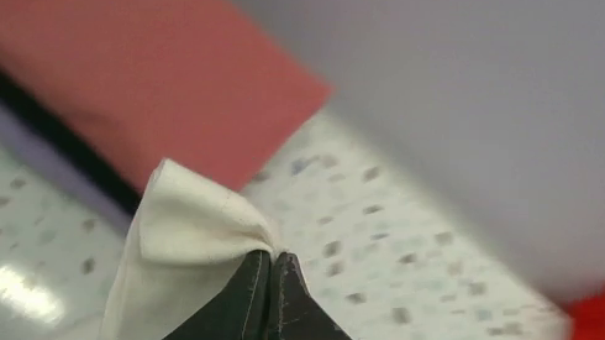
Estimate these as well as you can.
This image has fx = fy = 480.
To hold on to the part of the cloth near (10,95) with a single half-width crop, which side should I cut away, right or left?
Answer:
Right
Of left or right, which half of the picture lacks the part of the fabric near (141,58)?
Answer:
Right
